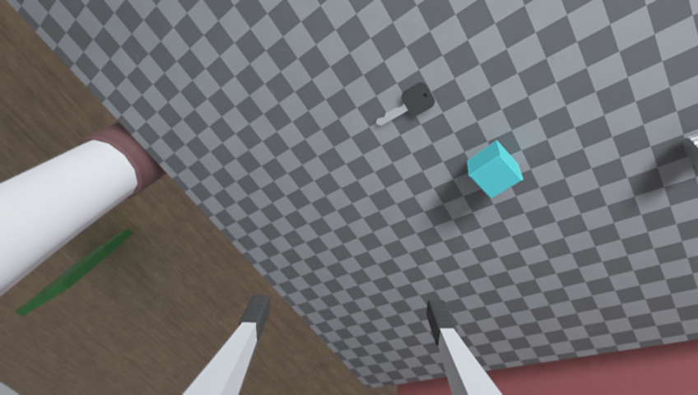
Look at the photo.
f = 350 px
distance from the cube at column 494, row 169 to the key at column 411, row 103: 9.7 cm
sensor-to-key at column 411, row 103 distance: 33.4 cm
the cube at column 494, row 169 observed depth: 31.9 cm
